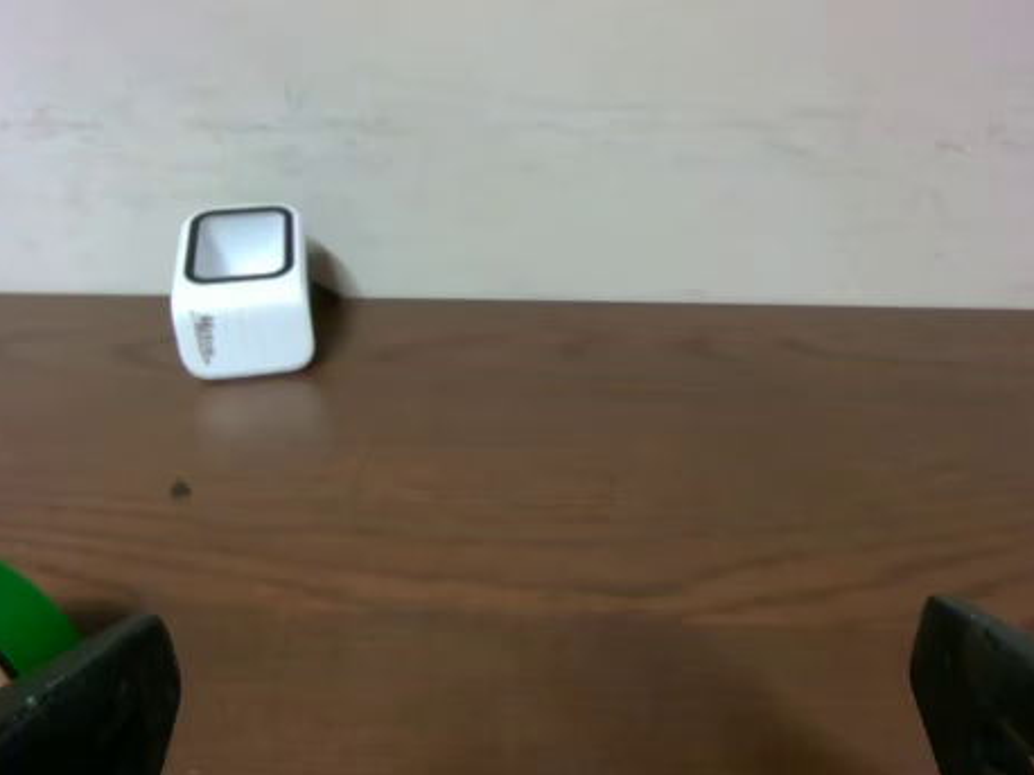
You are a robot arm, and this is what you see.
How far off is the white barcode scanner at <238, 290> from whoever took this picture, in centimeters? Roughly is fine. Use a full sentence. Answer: The range from the camera to the white barcode scanner at <238, 290> is 47 cm.
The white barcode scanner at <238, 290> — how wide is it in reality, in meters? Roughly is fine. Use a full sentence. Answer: Edge to edge, the white barcode scanner at <238, 290> spans 0.08 m.
